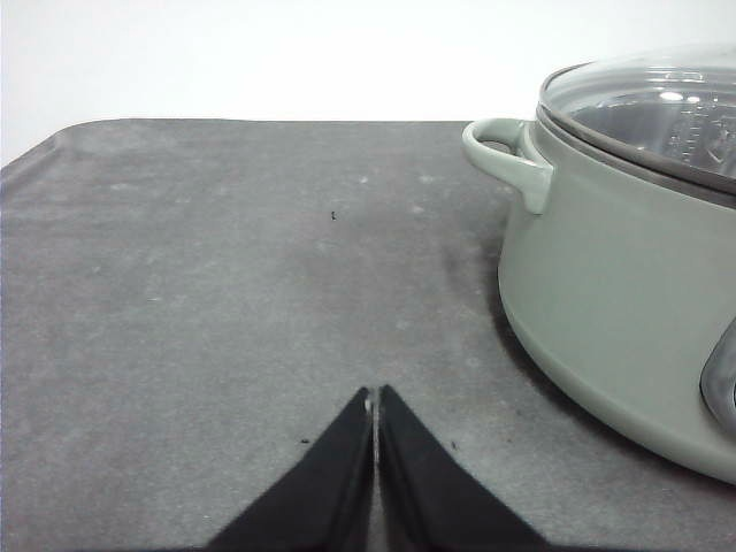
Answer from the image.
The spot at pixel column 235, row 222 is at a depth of 45.9 cm.
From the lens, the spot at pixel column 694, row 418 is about 21.1 cm away.
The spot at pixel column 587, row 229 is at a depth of 22.4 cm.
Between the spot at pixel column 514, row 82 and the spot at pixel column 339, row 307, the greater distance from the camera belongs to the spot at pixel column 514, row 82.
